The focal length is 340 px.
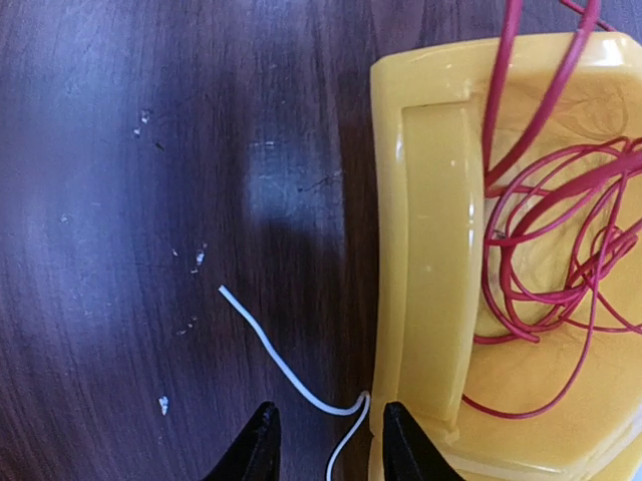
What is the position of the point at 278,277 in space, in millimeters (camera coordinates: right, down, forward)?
(-16, 13, 113)

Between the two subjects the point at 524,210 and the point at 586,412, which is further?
the point at 524,210

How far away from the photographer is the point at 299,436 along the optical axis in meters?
0.127

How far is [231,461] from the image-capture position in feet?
0.203

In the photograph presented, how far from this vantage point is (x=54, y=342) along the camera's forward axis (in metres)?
0.094

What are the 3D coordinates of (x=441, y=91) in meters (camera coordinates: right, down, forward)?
(0.029, -0.037, 0.076)

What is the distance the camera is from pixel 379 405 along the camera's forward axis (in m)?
0.103

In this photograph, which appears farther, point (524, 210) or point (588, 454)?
point (524, 210)

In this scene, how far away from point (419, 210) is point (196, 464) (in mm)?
135

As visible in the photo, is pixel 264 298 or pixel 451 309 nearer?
pixel 451 309

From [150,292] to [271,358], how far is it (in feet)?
0.159

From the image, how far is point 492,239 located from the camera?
0.423 feet

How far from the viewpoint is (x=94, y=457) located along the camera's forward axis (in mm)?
103

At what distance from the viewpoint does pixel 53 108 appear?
82 mm

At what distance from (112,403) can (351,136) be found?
0.441ft

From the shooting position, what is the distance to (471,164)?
0.253ft

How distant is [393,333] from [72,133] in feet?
0.393
